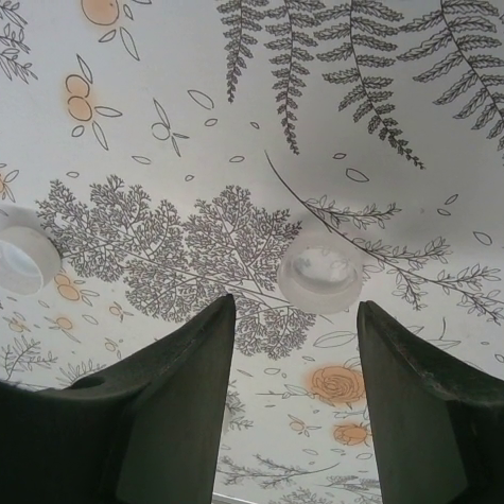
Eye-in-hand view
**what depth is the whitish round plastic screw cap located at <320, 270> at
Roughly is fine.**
172 mm

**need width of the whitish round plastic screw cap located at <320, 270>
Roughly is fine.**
35 mm

